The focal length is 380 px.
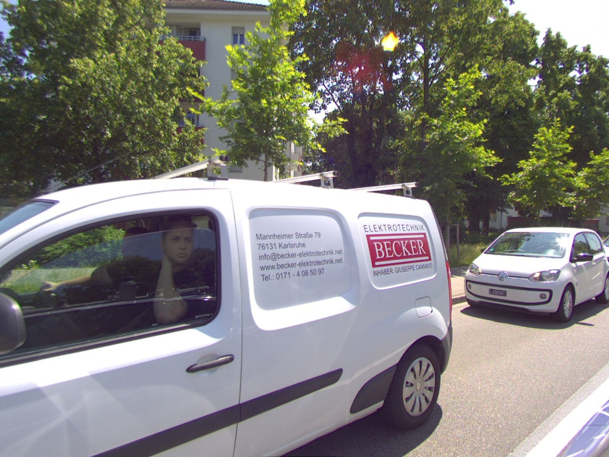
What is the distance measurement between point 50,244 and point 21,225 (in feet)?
0.39

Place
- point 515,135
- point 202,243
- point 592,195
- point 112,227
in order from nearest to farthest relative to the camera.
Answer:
point 112,227, point 202,243, point 592,195, point 515,135

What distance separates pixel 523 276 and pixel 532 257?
1.72 feet

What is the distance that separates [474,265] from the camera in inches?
278

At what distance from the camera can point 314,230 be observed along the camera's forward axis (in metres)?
2.34

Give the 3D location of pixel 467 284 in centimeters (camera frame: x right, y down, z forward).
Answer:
(298, 98, 690)

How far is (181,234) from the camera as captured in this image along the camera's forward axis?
175 cm

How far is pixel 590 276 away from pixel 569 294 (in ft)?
3.10

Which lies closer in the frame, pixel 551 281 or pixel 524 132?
pixel 551 281

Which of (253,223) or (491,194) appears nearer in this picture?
(253,223)

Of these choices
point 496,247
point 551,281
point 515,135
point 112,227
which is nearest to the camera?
point 112,227

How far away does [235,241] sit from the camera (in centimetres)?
190

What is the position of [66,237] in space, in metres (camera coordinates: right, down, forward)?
(-0.95, 0.03, 1.51)

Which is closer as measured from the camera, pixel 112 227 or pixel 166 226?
pixel 112 227

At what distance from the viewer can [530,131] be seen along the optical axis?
23781 millimetres

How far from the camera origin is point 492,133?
78.5 ft

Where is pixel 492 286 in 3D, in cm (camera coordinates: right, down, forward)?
(319, 95, 639)

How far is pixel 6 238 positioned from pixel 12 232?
0.06 m

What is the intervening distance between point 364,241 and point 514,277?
4.68 metres

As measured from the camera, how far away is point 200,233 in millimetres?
1994

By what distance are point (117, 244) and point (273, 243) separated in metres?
0.79

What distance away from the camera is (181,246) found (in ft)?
6.54

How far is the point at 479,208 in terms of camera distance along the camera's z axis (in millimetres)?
28550
